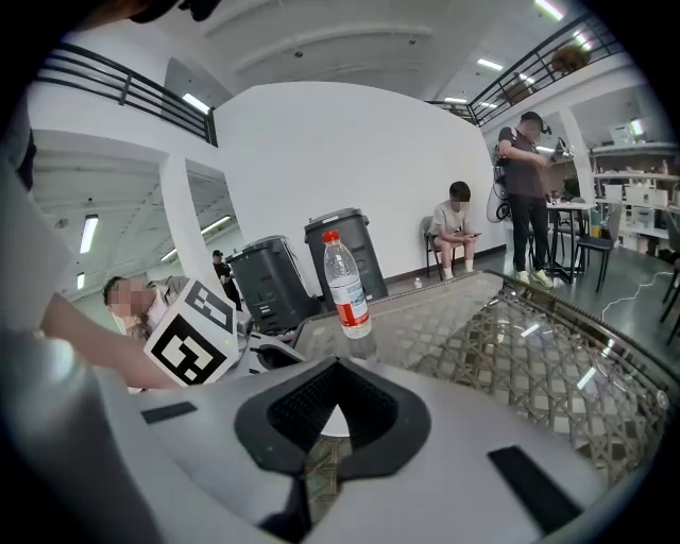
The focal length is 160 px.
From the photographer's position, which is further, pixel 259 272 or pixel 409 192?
pixel 409 192

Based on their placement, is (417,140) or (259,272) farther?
(417,140)

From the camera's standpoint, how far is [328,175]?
1748 millimetres

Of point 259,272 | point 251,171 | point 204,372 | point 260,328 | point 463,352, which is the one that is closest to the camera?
point 204,372

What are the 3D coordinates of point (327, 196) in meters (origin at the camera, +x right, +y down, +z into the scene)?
(-0.144, -0.983, 1.823)

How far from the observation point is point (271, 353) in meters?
0.189

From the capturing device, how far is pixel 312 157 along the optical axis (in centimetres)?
168.0

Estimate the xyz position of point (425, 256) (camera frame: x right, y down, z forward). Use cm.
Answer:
(115.7, -27.3, 200.2)

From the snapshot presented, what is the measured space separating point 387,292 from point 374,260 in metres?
0.341

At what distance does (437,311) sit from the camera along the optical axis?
13.40 inches

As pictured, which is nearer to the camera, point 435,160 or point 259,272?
point 259,272

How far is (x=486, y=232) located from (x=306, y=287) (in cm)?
270.1

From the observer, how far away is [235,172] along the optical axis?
1.729m

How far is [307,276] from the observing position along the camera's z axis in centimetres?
212.0

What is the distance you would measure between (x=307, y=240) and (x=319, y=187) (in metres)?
0.880

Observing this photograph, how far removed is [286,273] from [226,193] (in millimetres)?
2610

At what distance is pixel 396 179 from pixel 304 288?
1732mm

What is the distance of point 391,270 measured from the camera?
207.4cm

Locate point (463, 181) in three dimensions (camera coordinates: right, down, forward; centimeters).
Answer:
(170.7, -131.7, 168.6)

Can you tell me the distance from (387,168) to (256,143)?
1728mm

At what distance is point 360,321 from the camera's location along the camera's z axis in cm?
31.3

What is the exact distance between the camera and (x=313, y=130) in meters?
1.566

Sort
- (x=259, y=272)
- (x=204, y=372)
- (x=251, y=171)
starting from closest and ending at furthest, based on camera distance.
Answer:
1. (x=204, y=372)
2. (x=259, y=272)
3. (x=251, y=171)
